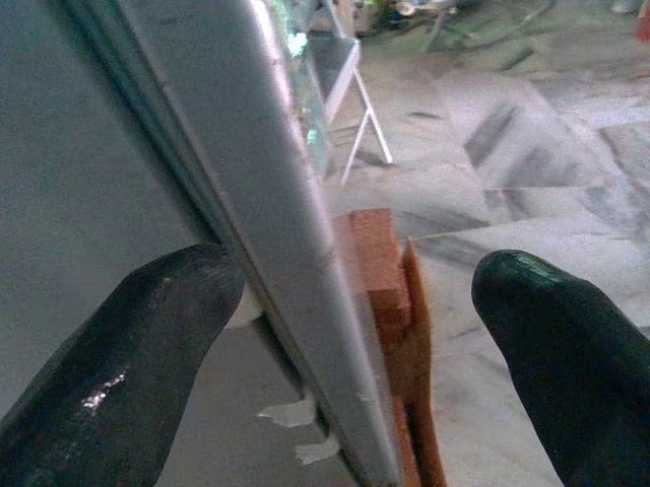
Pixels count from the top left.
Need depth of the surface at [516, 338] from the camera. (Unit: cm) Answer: 8.4 centimeters.
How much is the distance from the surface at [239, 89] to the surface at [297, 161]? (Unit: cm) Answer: 2.4 centimeters.
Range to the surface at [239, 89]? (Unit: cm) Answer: 9.0 centimeters.
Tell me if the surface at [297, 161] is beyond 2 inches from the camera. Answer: Yes.
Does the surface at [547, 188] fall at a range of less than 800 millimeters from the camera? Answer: No.
